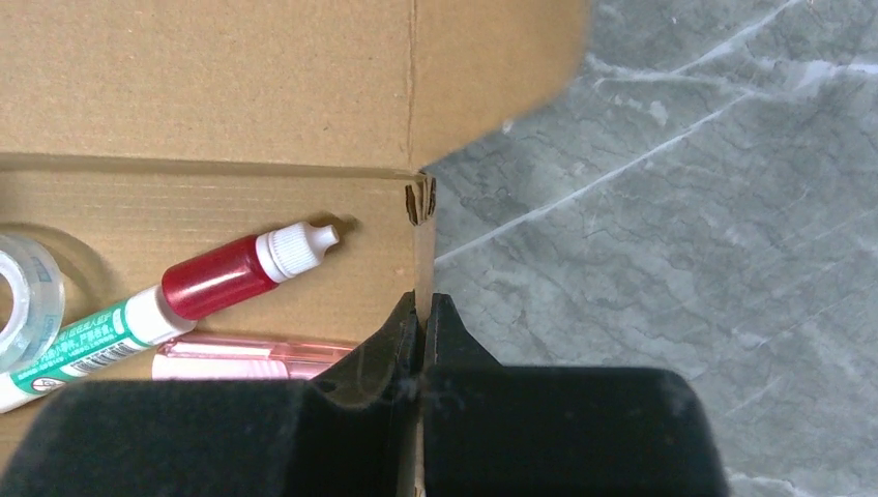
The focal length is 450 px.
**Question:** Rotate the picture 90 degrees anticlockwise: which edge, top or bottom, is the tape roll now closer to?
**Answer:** Bottom.

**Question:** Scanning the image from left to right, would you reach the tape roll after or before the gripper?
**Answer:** Before.

